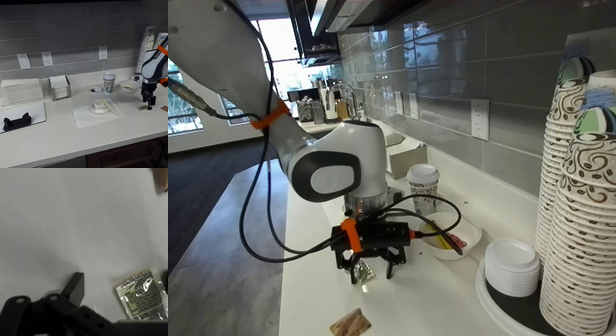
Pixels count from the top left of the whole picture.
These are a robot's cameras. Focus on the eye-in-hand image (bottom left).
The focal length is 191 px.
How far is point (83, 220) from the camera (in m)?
0.146
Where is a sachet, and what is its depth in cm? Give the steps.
Position in the image: (143, 300)
Endpoints: (123, 305), (162, 293)
Size in the image = √((162 − 123)² + (305 − 293)²) = 41 px
Actual size ≈ 3.7 cm
Depth = focal length × actual size / size in the image = 191 × 3.7 / 41 = 17.2 cm
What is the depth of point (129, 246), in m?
0.155
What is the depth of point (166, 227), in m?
0.155
